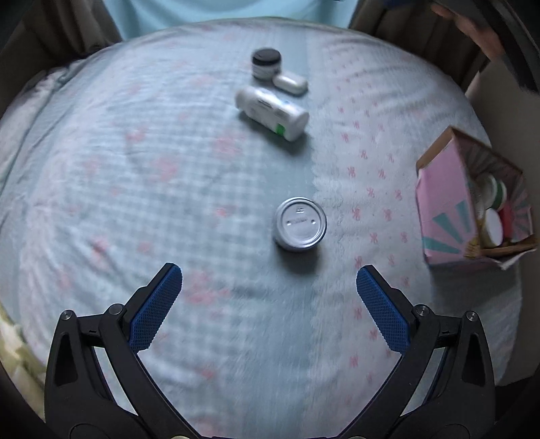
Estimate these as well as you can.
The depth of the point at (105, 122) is 0.295 metres.
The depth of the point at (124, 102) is 0.314 metres.
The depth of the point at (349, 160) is 0.281 metres.
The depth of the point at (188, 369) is 0.172 metres.
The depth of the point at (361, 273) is 0.108 metres.
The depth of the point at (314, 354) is 0.188 metres.
